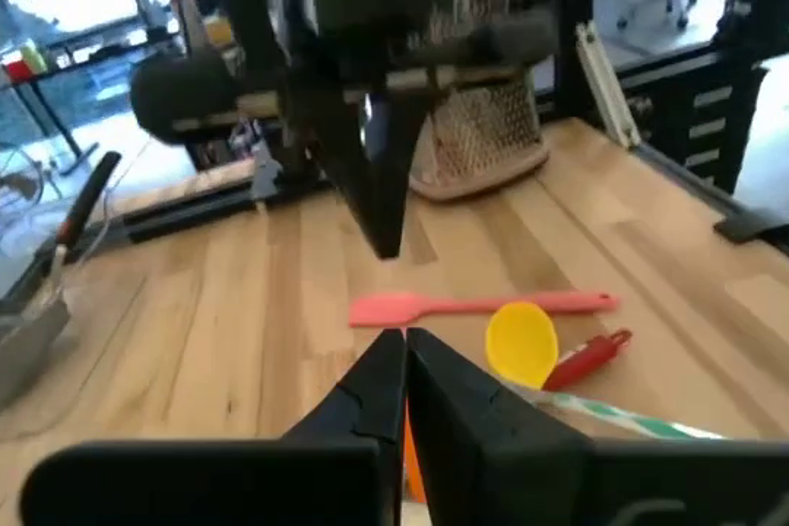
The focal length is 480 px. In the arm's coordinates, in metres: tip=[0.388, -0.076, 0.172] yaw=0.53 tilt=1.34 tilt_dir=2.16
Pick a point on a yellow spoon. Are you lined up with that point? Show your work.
Yellow spoon: pixel (522, 339)
Going straight down, the gripper lands: below the image
Error right in the image ≈ 0.054 m
Error up in the image ≈ 0.144 m
Image right, in the arm's axes = (cos(yaw), sin(yaw)) = (cos(0.53), sin(0.53)) = (0.863, 0.506)
Image up, in the arm's axes = (-sin(yaw), cos(yaw)) = (-0.506, 0.863)
Move = error right × image right + error up × image up = 0.054 × (0.863, 0.506) + 0.144 × (-0.506, 0.863) = (-0.026, 0.152) m
Target = tip + move = (0.388, -0.076) + (-0.026, 0.152) = (0.362, 0.076) m
Distance to move = √((-0.026)² + 0.152²) = 0.154 m
Lined up (within 0.02 m)? 0.154 ≥ 0.02, so no
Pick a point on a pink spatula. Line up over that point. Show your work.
Pink spatula: pixel (478, 306)
Going straight down, the gripper lands: below the image
Error right in the image ≈ 0.037 m
Error up in the image ≈ 0.216 m
Image right, in the arm's axes = (cos(yaw), sin(yaw)) = (cos(0.53), sin(0.53)) = (0.863, 0.506)
Image up, in the arm's axes = (-sin(yaw), cos(yaw)) = (-0.506, 0.863)
Move = error right × image right + error up × image up = 0.037 × (0.863, 0.506) + 0.216 × (-0.506, 0.863) = (-0.077, 0.205) m
Target = tip + move = (0.388, -0.076) + (-0.077, 0.205) = (0.311, 0.129) m
Distance to move = √((-0.077)² + 0.205²) = 0.219 m
Lined up before moving (within 0.02 m)? 0.219 ≥ 0.02, so no
